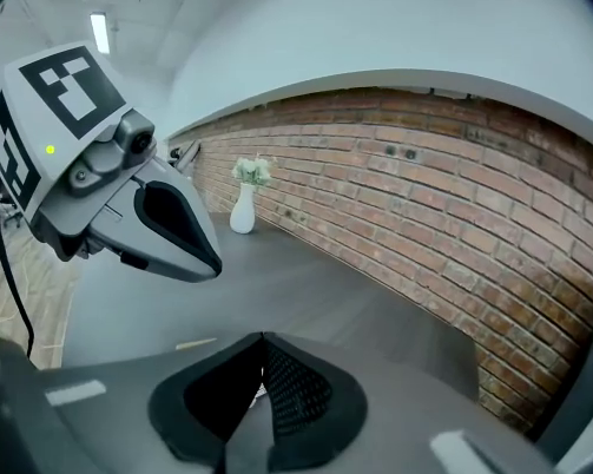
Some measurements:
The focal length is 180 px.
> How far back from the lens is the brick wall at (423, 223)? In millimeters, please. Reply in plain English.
Its depth is about 503 millimetres.
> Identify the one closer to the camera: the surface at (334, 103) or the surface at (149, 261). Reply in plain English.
The surface at (149, 261) is nearer.
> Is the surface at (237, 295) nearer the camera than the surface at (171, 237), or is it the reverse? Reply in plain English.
Closer: the surface at (171, 237)
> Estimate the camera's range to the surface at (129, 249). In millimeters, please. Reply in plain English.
Roughly 83 millimetres from the viewpoint.
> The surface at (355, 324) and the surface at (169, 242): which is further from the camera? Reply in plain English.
The more distant is the surface at (355, 324).
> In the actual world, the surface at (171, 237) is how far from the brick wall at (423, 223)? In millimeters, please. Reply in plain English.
Around 619 millimetres, point to point.
